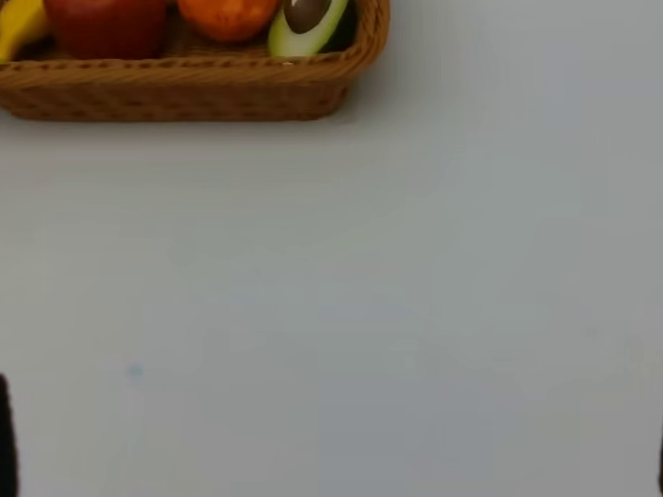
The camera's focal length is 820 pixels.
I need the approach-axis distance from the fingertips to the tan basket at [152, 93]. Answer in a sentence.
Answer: The tan basket is 40.7 centimeters ahead.
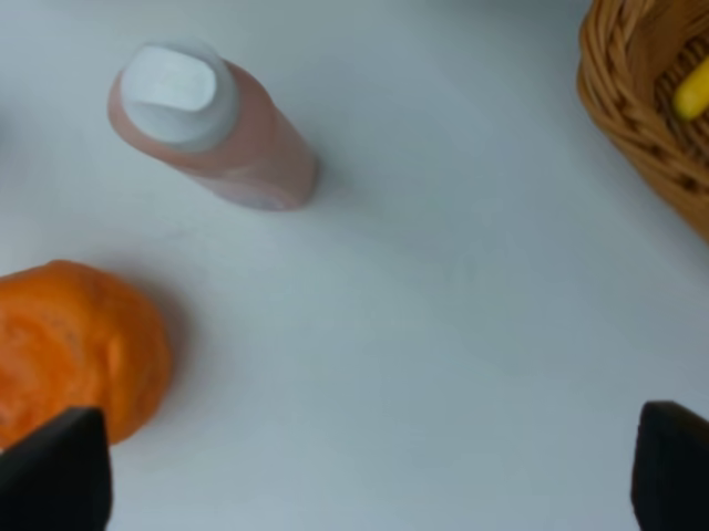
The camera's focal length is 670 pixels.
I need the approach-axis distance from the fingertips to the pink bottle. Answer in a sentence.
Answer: The pink bottle is 6.6 centimeters ahead.
